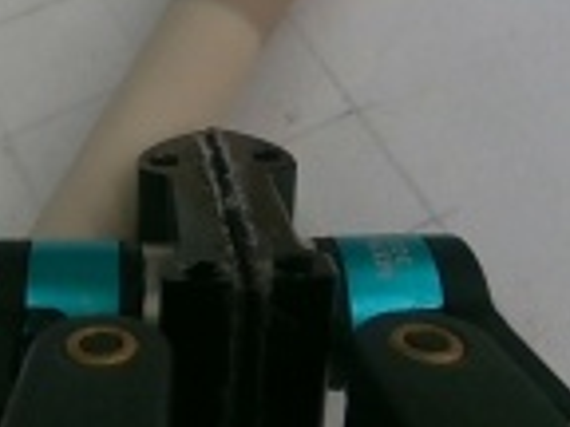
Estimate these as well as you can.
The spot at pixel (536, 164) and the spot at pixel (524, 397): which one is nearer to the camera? spot at pixel (524, 397)
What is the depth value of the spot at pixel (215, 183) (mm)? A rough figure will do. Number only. 89
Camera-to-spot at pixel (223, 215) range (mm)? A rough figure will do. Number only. 84
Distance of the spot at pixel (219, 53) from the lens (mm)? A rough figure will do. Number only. 104
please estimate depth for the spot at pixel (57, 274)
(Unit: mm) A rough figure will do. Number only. 79
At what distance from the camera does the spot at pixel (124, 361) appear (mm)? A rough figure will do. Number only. 67
